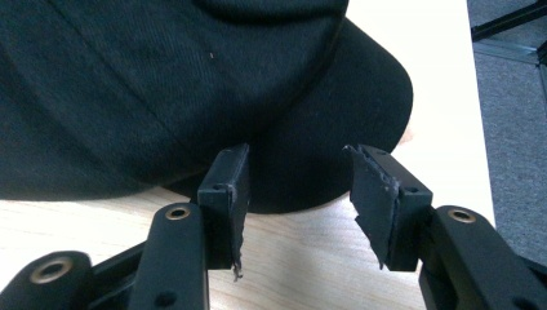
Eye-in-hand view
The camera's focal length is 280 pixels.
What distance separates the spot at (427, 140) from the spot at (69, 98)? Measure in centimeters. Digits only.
18.1
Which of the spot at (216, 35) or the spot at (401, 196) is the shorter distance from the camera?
spot at (401, 196)
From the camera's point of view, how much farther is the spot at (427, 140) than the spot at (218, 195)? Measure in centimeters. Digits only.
9.8
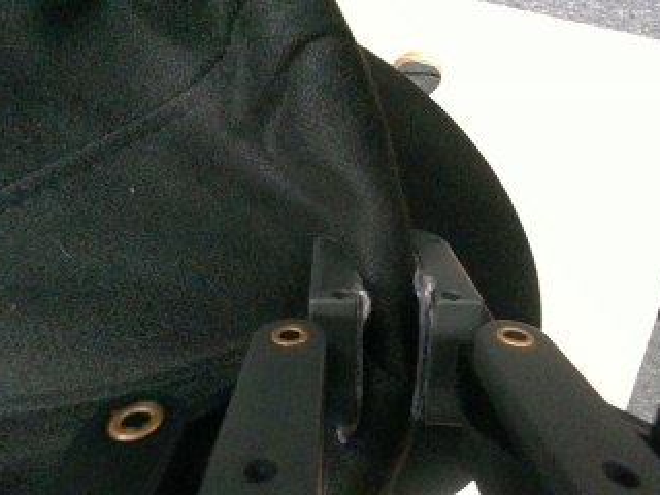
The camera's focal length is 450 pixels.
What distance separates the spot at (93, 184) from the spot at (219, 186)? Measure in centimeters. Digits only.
4.7
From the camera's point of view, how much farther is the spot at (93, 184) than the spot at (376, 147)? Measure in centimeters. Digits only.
6.5
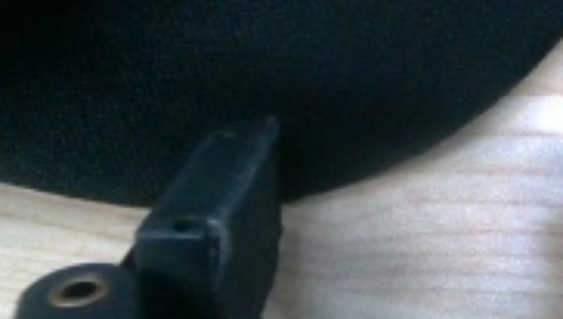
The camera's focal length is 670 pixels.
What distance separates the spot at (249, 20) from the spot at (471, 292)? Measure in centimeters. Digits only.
5.4
